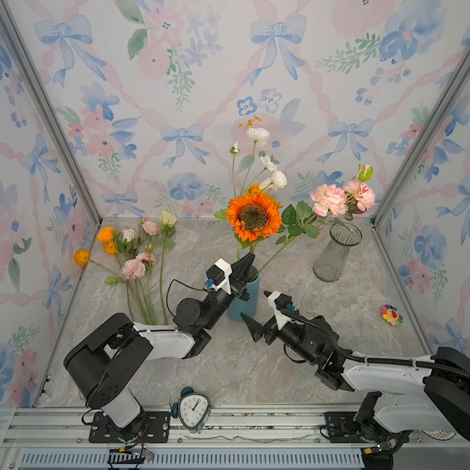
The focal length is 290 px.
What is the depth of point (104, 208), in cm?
123.0
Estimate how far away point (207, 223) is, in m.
1.227
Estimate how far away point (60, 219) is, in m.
0.998
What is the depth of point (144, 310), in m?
0.968
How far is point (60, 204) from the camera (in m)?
1.004
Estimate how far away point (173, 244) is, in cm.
114.8
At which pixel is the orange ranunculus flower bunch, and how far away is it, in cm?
(105, 234), 111.3 cm
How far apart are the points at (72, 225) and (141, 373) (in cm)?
60.1
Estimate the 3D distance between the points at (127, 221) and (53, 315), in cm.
46.1
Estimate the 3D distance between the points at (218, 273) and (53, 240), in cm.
66.6
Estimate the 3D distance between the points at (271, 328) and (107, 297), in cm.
59.2
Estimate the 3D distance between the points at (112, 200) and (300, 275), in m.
0.801
